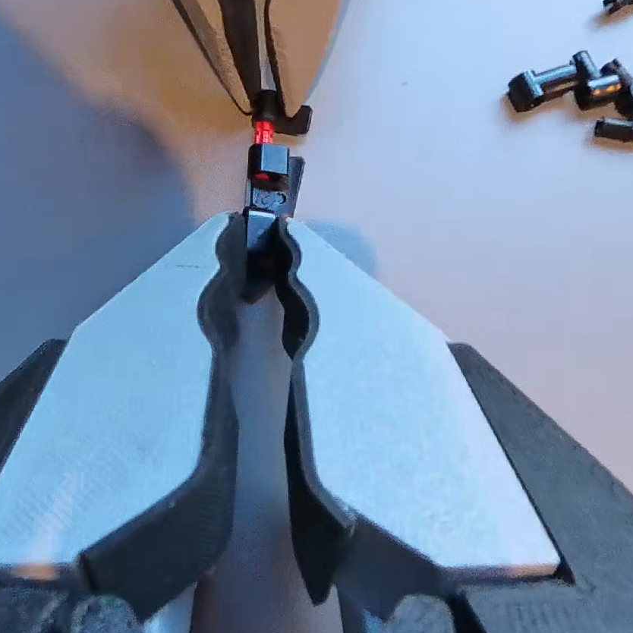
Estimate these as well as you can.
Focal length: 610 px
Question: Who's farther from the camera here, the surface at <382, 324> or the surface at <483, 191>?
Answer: the surface at <483, 191>

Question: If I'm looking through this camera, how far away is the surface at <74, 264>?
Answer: 150 millimetres

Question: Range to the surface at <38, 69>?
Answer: 160 millimetres

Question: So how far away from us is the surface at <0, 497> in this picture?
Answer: 69 millimetres

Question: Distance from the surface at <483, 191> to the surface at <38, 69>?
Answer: 126 millimetres

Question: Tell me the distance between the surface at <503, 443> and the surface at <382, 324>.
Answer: 28 millimetres

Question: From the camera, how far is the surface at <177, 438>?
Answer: 78 millimetres

